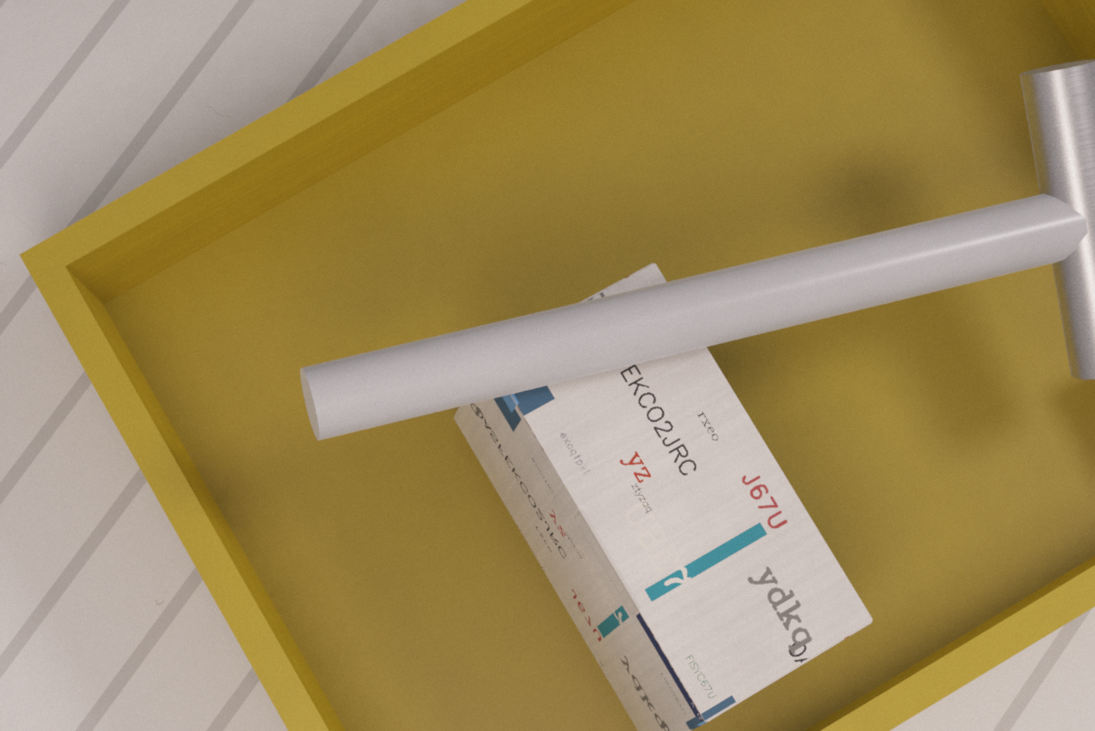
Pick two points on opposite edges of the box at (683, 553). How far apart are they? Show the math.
Physical size ~ 12.1 cm
Edge pixels: (580, 378), (762, 687)
Apparent size = sqrt((762 - 580)**2 + (687 - 378)**2) = 359 px
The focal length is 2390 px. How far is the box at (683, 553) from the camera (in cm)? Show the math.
Depth = focal length * physical size / apparent size = 2390 * 12.1 / 359 = 80.6 cm
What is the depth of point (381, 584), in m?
0.91
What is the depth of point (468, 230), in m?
0.93
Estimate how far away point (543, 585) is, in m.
0.91
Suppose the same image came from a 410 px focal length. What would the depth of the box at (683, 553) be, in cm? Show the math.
Depth = focal length * physical size / apparent size = 410 * 12.1 / 359 = 13.8 cm
